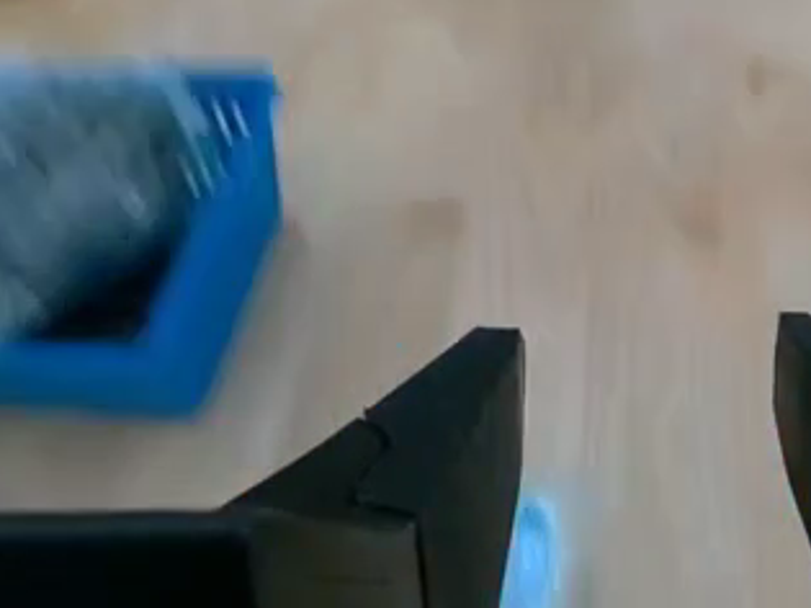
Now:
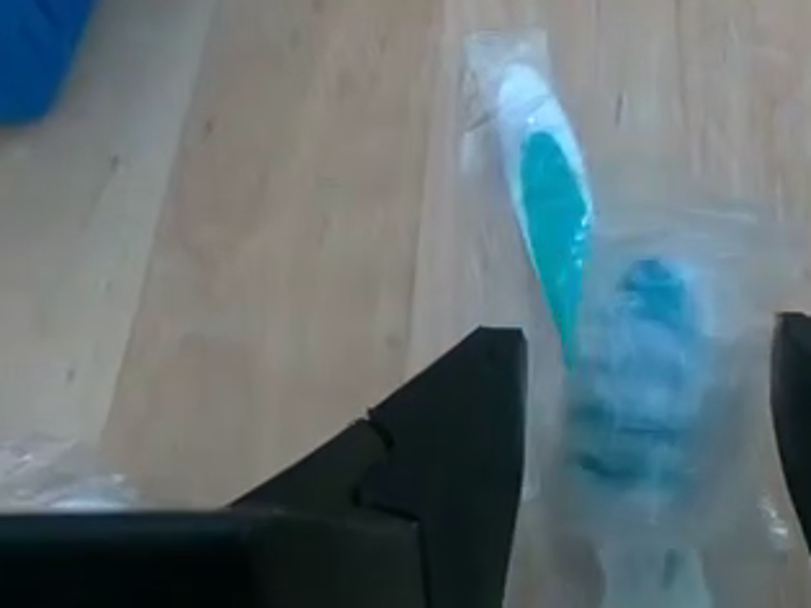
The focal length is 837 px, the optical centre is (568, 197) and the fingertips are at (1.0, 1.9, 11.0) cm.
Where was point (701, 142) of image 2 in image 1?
[596, 448]
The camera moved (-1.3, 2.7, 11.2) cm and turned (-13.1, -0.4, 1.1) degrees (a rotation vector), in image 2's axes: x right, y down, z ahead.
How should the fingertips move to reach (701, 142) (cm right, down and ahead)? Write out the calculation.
In image 1: (596, 448)
Lens distortion: small
Corrected for the turn = (596, 448) rotated by (13.1, 0.4, -1.1) degrees = (603, 249)
Disparity in y = 249 - 142 = 107 px
Pixels from centre = 249 - 197 = 52 px
Depth = (focal length * move down - pixels from centre * move ahead) / disparity = (837 * 2.7 - 52 * 11.2) / 107 = (2259.9 - 582.4) / 107 = 1677.5 / 107 = 15.7 cm
Right of the camera = (x - centre x) * depth / focal length = (701 - 568) * 15.7 / 837 = 2.5 cm
Down from the camera = (y - centre y) * depth / focal length = (142 - 197) * 15.7 / 837 = -1.0 cm
Offset = (right, down, depth) - fingertips = (2.5, -1.0, 15.7) - (1.0, 1.9, 11.0) = (1.5, -2.9, 4.7) cm
Between the fingers? no
